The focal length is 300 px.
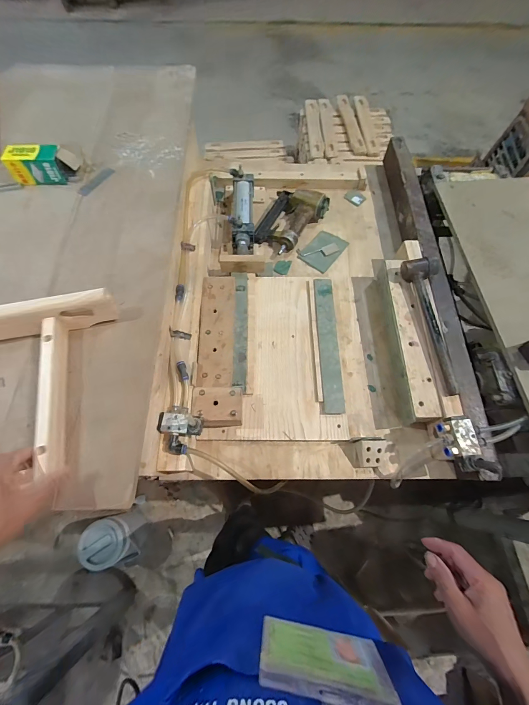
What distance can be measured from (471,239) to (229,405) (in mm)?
724

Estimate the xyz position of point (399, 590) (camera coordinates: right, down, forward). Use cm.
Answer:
(50.4, 89.2, 112.1)

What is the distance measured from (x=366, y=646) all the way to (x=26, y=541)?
1536 mm

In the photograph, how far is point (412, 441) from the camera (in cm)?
66.9

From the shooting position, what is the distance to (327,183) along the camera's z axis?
942mm

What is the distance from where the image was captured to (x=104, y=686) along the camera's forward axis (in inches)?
42.29

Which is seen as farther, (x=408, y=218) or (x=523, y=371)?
(x=408, y=218)

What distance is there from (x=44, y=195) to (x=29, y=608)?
1325 millimetres

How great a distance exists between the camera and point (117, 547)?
1.046 m

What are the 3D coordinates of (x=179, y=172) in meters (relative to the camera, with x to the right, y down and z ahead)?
(-0.216, -0.455, 0.756)

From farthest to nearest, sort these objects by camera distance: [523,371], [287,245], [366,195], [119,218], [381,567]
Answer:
[381,567] > [366,195] > [287,245] > [119,218] > [523,371]

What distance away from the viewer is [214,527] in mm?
1303

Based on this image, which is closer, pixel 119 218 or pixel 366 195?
pixel 119 218

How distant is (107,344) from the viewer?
0.572m

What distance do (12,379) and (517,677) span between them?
83.2cm

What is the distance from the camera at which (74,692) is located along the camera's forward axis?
105.3 cm

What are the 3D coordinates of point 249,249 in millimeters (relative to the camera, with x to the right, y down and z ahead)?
(-42, -284, 825)

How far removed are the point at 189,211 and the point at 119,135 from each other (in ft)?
0.919

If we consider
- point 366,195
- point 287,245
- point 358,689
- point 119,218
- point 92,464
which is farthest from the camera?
point 366,195

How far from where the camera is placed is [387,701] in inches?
8.28

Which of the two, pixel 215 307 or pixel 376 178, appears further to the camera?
pixel 376 178

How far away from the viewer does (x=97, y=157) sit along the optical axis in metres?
0.767

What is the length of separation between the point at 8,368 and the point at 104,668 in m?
1.267
